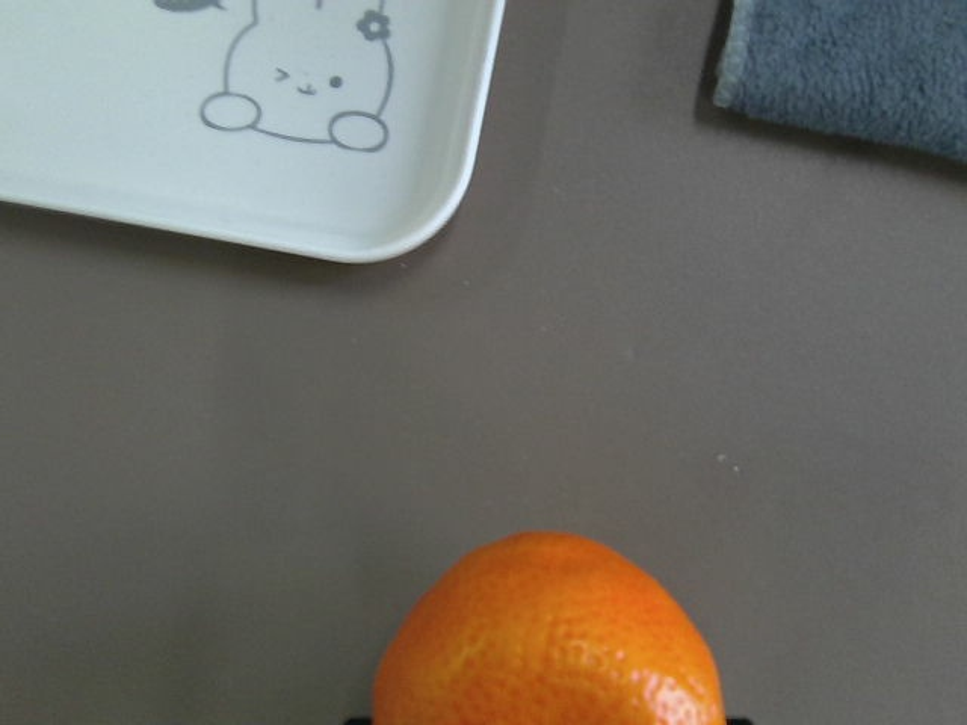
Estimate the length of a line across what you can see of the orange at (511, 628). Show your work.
Actual size ≈ 6.2 cm
Opposite edges: (401, 628), (697, 628)
Size in pixels = 697 - 401 = 296 px
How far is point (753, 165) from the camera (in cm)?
20.3
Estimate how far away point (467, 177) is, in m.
0.200
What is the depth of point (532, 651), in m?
0.130
